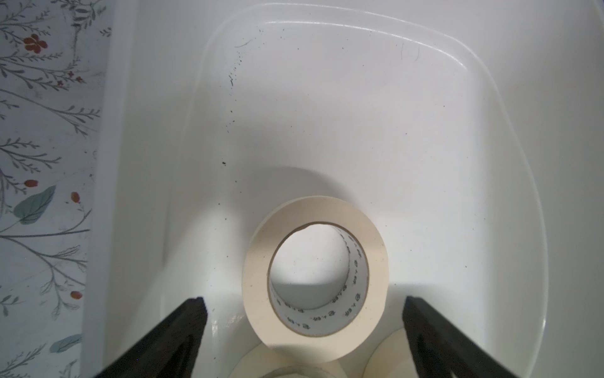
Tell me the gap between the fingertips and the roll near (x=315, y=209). approx. 3.1 inches
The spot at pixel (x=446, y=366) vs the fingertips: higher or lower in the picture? lower
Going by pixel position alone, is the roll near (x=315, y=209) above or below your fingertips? above
